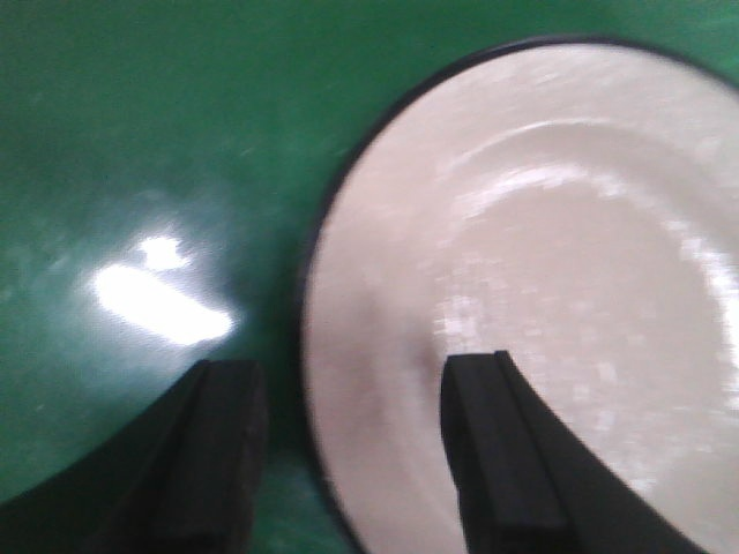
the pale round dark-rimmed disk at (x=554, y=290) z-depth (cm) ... 22
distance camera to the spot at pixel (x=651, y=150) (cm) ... 21
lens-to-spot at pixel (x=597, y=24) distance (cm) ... 25
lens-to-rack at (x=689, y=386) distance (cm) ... not in view
